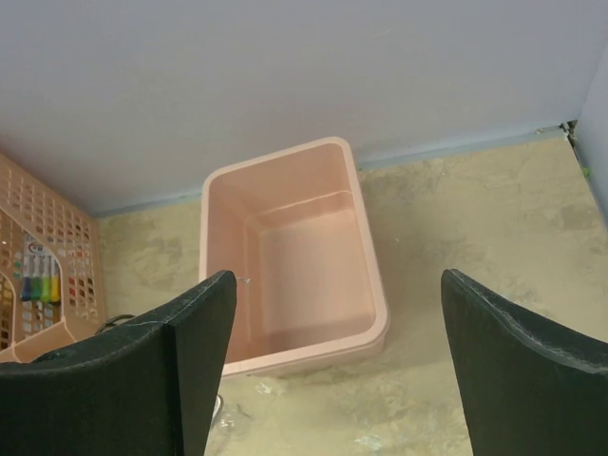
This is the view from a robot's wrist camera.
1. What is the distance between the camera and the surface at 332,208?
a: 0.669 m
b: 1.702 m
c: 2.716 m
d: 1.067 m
a
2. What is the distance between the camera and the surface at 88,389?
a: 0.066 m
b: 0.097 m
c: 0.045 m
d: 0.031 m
a
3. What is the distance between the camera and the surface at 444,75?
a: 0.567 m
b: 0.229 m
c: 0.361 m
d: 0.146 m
a
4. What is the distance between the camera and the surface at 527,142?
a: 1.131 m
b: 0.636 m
b
